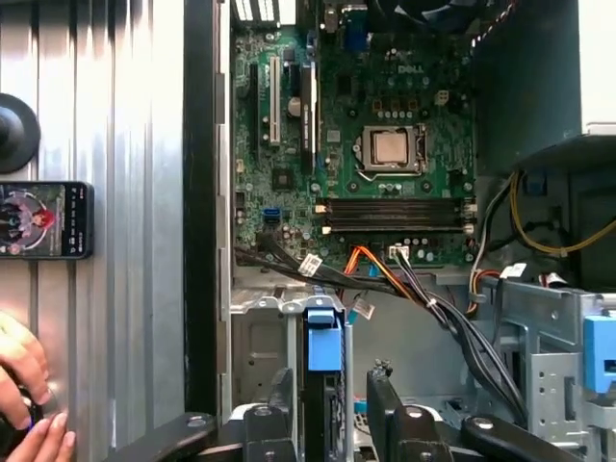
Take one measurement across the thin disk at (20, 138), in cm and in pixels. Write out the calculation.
True size ≈ 7.2 cm
Edges: (20, 99), (20, 168)
Size in the image = 168 - 99 = 69 px
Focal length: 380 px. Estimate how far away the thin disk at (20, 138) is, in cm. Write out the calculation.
Distance = focal length · true size / size in the image = 380 · 7.2 / 69 = 39.7 cm
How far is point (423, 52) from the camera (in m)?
0.390
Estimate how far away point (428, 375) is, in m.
0.404
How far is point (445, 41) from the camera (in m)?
0.391
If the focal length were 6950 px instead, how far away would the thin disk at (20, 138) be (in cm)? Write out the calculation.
Distance = focal length · true size / size in the image = 6950 · 7.2 / 69 = 725.2 cm
